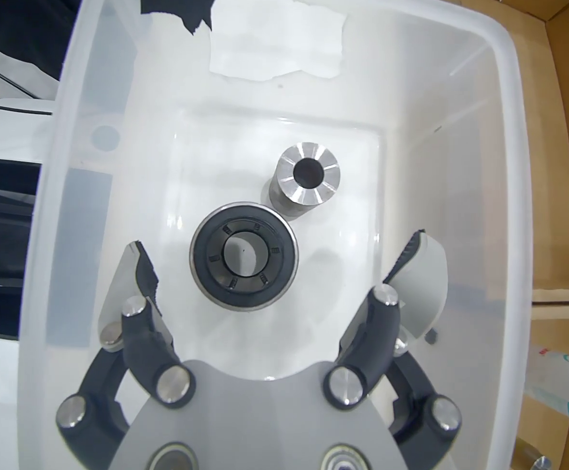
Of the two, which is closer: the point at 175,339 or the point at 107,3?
the point at 107,3

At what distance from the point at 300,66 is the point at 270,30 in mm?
29

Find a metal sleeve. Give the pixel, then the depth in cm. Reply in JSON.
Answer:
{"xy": [306, 179], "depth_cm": 13.7}

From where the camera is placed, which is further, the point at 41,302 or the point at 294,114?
the point at 294,114

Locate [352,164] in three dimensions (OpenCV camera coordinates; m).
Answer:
(0.055, -0.058, 0.192)

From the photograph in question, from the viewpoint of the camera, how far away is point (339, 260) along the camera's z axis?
187 mm

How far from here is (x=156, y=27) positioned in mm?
107

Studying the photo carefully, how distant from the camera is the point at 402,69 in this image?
13.3cm

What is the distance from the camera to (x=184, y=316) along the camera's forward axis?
167 mm

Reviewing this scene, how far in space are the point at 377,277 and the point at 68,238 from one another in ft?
0.635

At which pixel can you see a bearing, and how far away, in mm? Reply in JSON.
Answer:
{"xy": [205, 257], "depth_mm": 105}

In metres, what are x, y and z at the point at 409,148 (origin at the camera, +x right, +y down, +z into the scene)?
(0.092, -0.064, 0.170)

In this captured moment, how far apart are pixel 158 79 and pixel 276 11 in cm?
8.9

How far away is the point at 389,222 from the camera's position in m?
0.189

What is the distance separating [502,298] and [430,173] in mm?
83

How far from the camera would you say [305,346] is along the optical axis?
0.180m

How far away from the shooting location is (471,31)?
0.337 ft

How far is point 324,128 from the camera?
0.624 feet

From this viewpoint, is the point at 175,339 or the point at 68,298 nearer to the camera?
the point at 68,298
